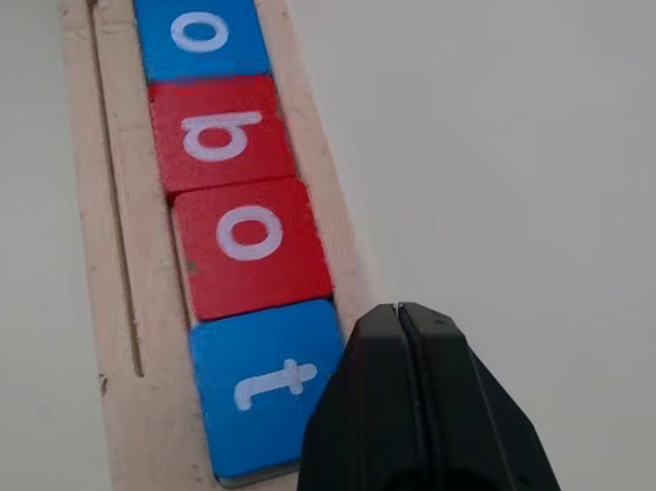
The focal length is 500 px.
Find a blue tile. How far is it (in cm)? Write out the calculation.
Position in the image: (198, 31)
Opposite edges: (140, 36), (258, 27)
Span in the image = sqrt((258 - 140)**2 + (36 - 27)**2) = 118 px
Real span ~ 3.1 cm
Distance = focal length * real span / span in the image = 500 * 3.1 / 118 = 13.1 cm
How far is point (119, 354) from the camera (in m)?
0.101
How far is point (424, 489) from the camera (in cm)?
6.0
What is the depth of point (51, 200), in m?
0.116
